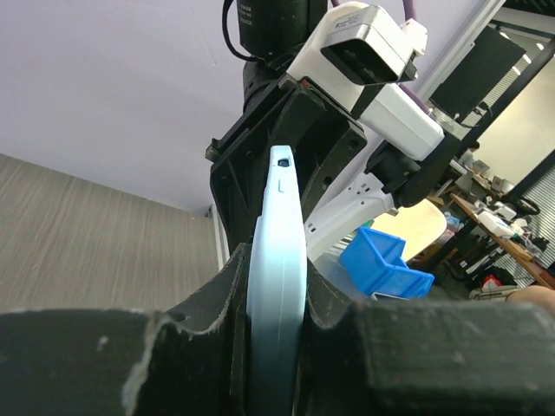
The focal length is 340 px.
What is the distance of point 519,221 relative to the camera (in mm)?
2920

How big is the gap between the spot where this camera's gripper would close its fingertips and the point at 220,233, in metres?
0.631

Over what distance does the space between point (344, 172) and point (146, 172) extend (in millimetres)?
475

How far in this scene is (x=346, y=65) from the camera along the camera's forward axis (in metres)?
0.217

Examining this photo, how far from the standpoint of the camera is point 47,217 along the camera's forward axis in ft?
1.804

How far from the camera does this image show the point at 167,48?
60.2 centimetres

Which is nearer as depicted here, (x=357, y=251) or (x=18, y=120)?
(x=18, y=120)

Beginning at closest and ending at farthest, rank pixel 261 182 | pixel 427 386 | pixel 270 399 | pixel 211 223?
1. pixel 427 386
2. pixel 270 399
3. pixel 261 182
4. pixel 211 223

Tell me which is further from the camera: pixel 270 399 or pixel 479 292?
pixel 479 292

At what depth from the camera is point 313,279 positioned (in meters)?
0.100

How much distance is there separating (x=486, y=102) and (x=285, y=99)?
0.880m

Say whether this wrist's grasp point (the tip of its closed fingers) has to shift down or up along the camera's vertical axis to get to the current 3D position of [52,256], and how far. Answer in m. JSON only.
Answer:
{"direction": "down", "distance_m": 0.051}

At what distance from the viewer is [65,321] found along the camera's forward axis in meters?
0.033

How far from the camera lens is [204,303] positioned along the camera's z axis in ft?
0.269

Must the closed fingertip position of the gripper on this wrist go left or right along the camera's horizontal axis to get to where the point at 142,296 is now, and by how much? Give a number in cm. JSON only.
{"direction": "left", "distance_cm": 20.9}

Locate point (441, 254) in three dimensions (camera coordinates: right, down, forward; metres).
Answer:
(1.630, 0.444, 3.376)

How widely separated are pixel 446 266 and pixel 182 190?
3718 mm

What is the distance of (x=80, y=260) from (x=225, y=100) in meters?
0.395

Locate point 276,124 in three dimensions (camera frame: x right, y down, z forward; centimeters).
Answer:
(-0.1, -5.4, 21.5)

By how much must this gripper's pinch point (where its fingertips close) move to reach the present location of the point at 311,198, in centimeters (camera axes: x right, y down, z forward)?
(2.7, -2.6, 9.1)

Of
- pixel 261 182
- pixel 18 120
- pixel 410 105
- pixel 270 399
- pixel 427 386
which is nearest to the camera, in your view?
pixel 427 386

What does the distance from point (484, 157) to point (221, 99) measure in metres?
4.653

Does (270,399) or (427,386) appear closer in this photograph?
(427,386)

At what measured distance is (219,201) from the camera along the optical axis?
248mm

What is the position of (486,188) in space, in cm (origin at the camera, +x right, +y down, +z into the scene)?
(286.8, -29.5, 465.8)

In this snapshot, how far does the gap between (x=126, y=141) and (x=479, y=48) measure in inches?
33.74

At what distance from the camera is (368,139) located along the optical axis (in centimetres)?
82.5
